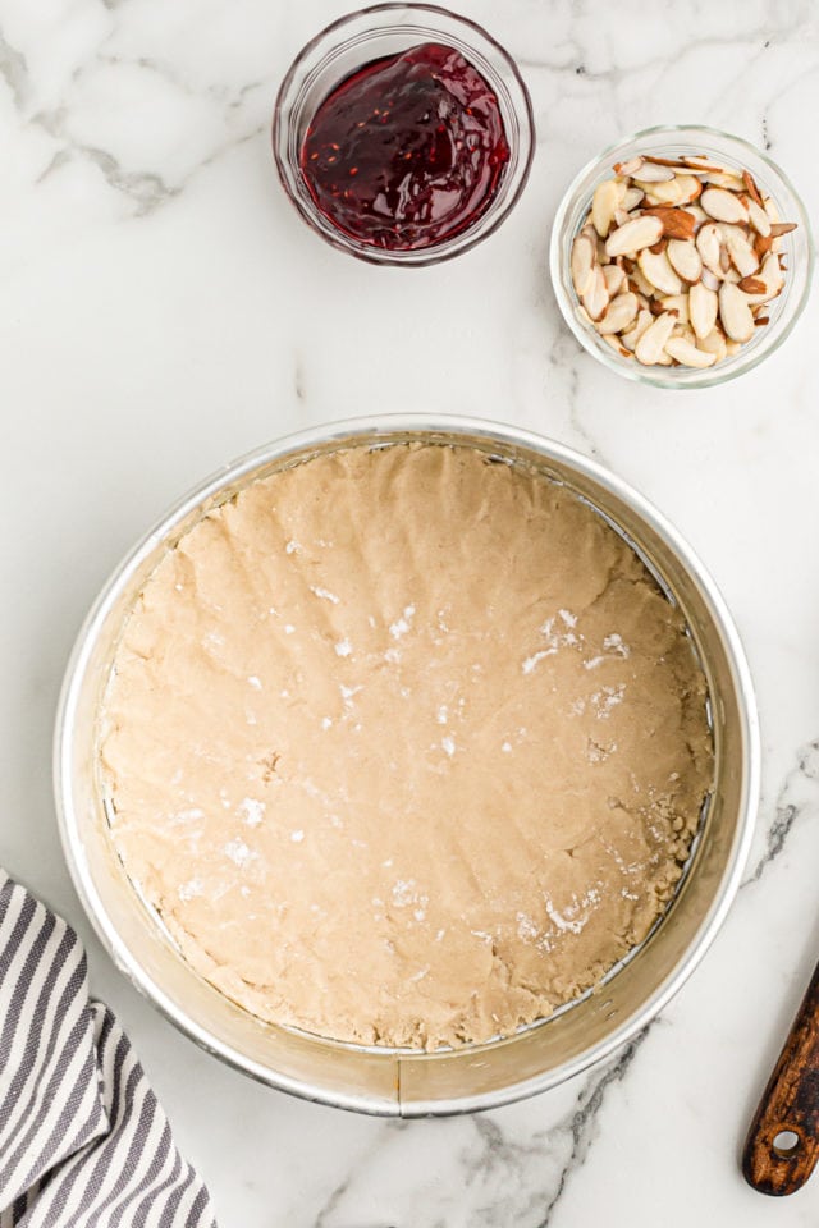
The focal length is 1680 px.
How wide does the raspberry jam seen at x=407, y=150 measure in meters? Tell me briefly. Answer: About 0.073 m.
What's the minimum gripper opening that fits around the pressed dough crust seen at x=403, y=746 in meters? Tell me briefly. Answer: Approximately 0.220 m.
